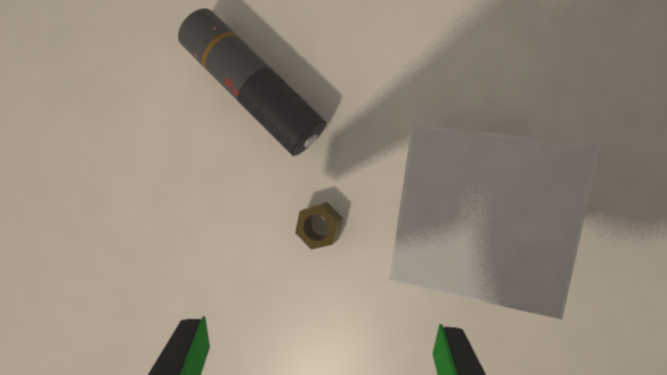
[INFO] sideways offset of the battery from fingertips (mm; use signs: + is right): -27
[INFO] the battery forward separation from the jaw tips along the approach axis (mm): 67
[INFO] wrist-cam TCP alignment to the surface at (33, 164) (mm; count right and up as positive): (-152, +3)
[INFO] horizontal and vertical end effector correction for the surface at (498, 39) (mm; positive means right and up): (+59, +71)
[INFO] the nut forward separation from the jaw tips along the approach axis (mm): 53
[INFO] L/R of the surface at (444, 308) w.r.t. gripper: right
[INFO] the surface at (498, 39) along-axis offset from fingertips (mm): 65
